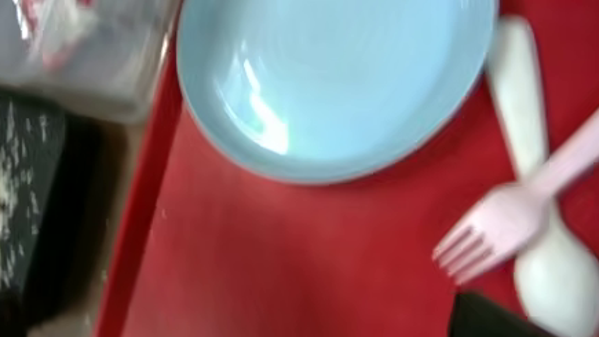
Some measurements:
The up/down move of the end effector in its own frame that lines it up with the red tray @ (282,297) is 4.8 inches down.
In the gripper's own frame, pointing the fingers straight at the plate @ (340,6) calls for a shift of 2.4 inches right and 1.4 inches up.
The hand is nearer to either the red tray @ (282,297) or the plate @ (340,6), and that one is the red tray.
